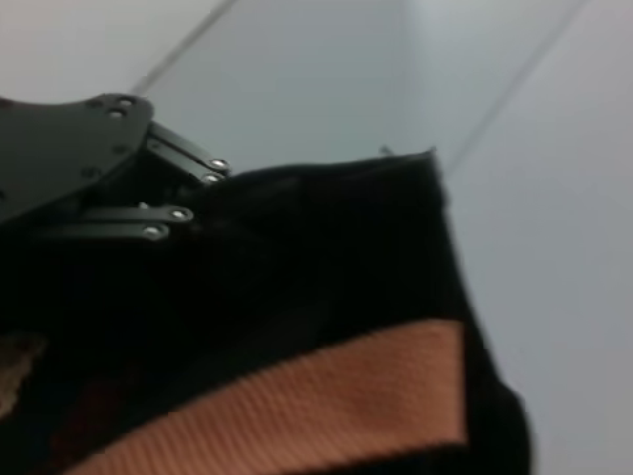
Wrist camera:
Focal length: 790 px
What's the depth of the surface at (455, 209) in this frame? Looking through the camera, the surface at (455, 209) is about 657 mm away.
How far off is the surface at (19, 37) from whoever took this picture? The surface at (19, 37) is at a depth of 763 mm.
Which object lies further away from the lens, the surface at (285, 20) or the surface at (561, 151)? Of the surface at (285, 20) and the surface at (561, 151), the more remote from the camera is the surface at (285, 20).
Tell me if the surface at (210, 11) is nearer to the camera than 400 mm. no
If I'm looking through this camera, how far away is the surface at (254, 99)? The surface at (254, 99) is at a depth of 805 mm.
What distance separates the surface at (561, 151) from the surface at (285, 20)? The surface at (561, 151) and the surface at (285, 20) are 348 mm apart.
